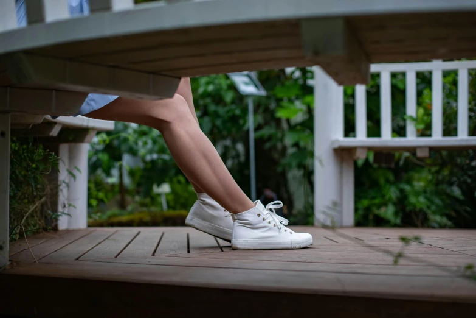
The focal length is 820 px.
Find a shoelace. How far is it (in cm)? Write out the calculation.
Position in the image: (275, 216)
Edge pixels: (269, 203), (290, 232)
Size in pixels = sqrt((290 - 269)**2 + (232 - 203)**2) = 36 px
Physical size ~ 11.6 cm
Depth = focal length * physical size / size in pixels = 820 * 11.6 / 36 = 264.2 cm
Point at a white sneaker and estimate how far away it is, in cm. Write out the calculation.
Position in the image: (265, 230)
Edge pixels: (233, 224), (312, 238)
Size in pixels = sqrt((312 - 233)**2 + (238 - 224)**2) = 80 px
Physical size ~ 25.4 cm
Depth = focal length * physical size / size in pixels = 820 * 25.4 / 80 = 260.4 cm
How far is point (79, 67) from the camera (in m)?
2.03
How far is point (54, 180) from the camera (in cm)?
326.7
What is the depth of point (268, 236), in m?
2.59
